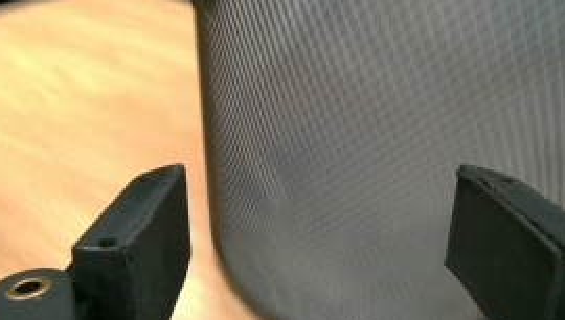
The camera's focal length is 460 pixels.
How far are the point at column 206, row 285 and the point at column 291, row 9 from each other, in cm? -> Best guess: 16.2 centimetres.
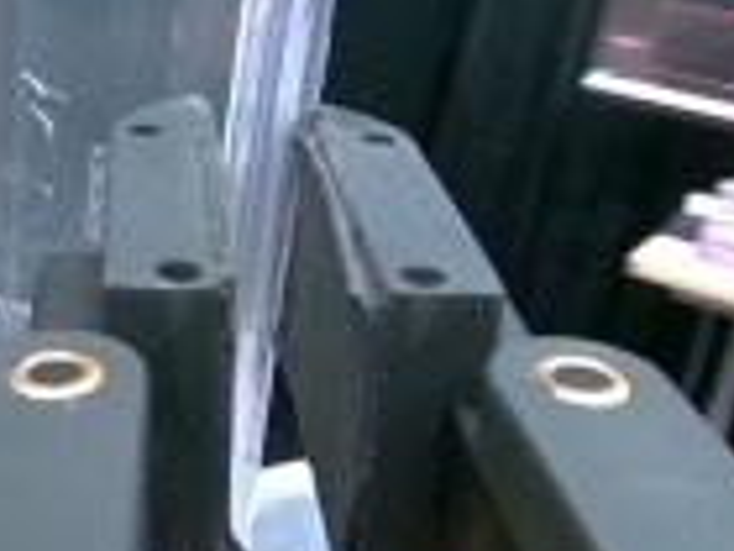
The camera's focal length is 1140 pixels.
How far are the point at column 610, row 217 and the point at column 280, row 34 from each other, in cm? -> Best guess: 203.2 centimetres.
